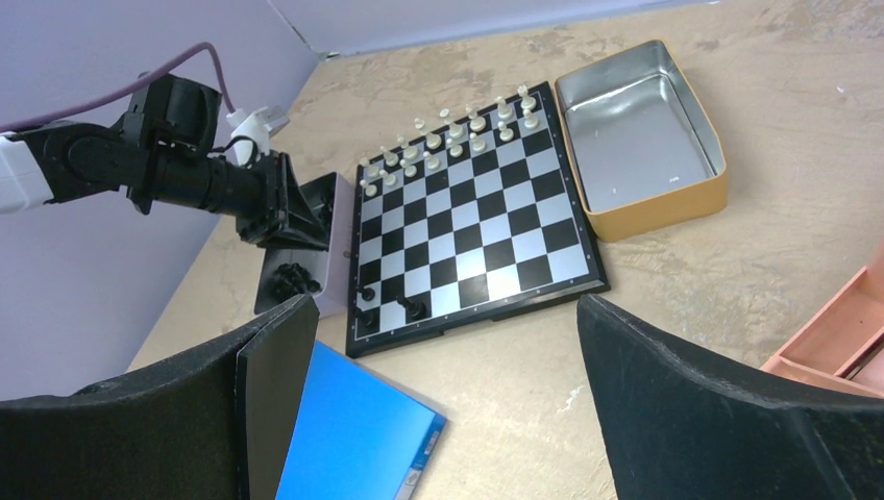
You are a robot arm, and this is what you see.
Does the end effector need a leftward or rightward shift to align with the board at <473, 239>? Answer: right
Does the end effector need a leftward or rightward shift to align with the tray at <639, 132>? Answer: right
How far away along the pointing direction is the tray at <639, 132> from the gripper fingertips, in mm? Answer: around 307 mm
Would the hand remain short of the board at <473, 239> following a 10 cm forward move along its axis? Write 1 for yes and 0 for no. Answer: 1
